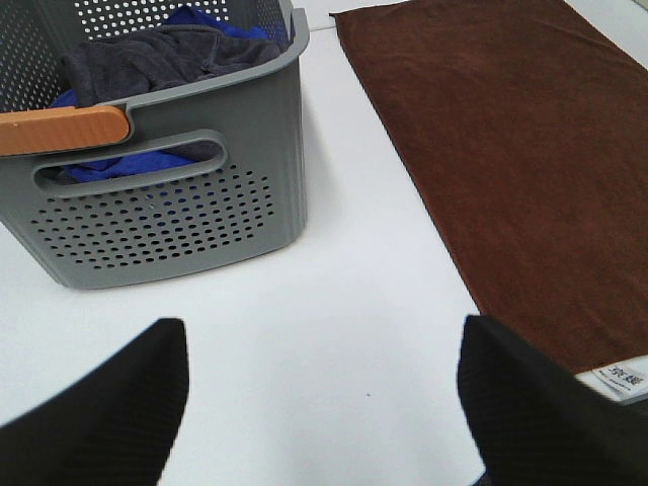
gripper-frame offset to the white label? Answer in a sentence.
Seen from the gripper's frame, the fingertips reach the white label by moving 0.213 meters to the right, 0.159 meters down and 0.190 meters forward.
How far must the arm move sideways so the gripper is aligned with the orange handle? Answer in a sentence.
For the fingers to line up with the orange handle, the hand should shift 0.145 meters to the left.
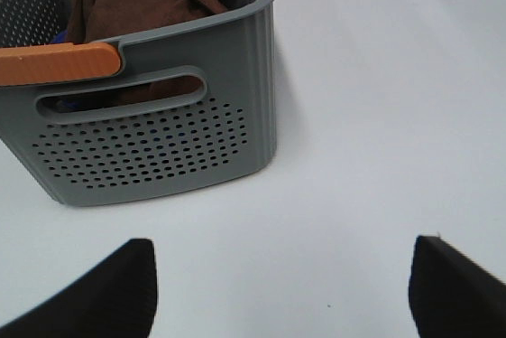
gripper-frame offset to the towel at (131, 0)? Answer in a sentence.
Seen from the gripper's frame, the fingertips reach the towel at (131, 0) by moving 0.139 meters to the left, 0.055 meters up and 0.353 meters forward.
How far must the arm move sideways so the gripper is aligned with the grey basket at (167, 140)? Answer in a sentence.
For the fingers to line up with the grey basket at (167, 140), the hand should shift 0.092 meters to the left.
